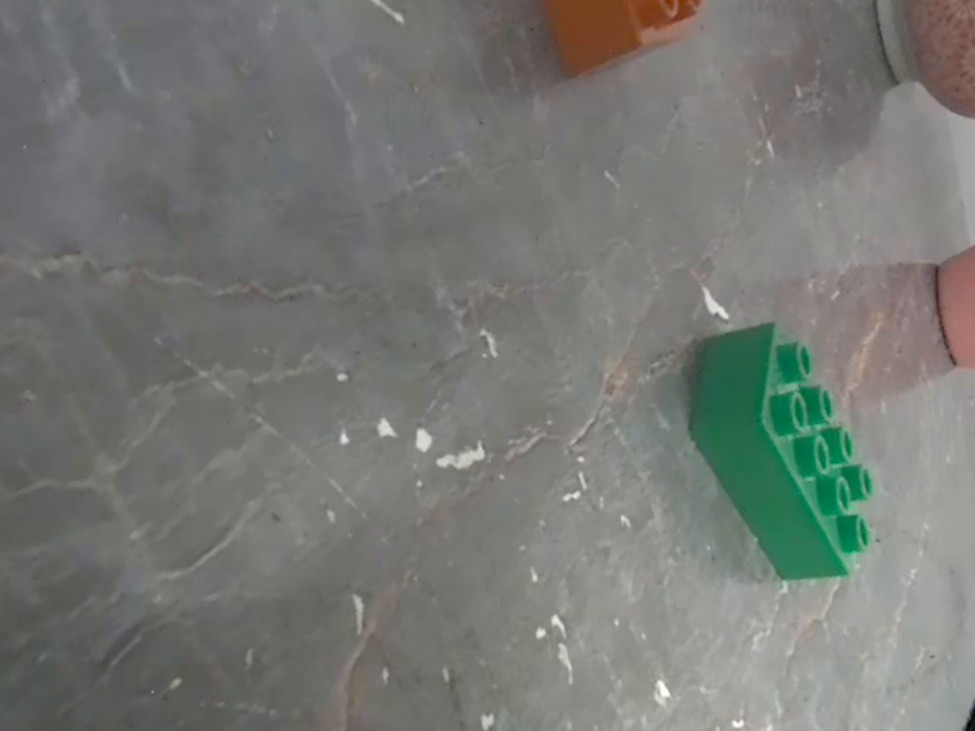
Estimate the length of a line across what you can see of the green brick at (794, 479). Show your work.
Actual size ≈ 6.9 cm
Opposite edges: (720, 336), (844, 576)
Size in pixels = √((844 - 720)² + (576 - 336)²) = 270 px
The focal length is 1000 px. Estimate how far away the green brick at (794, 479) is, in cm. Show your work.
Distance from the camera = focal length × actual size / size in pixels = 1000 × 6.9 / 270 = 25.6 cm
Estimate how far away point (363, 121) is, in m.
0.162
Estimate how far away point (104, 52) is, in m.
0.124
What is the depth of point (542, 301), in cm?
19.8
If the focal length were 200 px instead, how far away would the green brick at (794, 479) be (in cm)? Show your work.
Distance from the camera = focal length × actual size / size in pixels = 200 × 6.9 / 270 = 5.1 cm
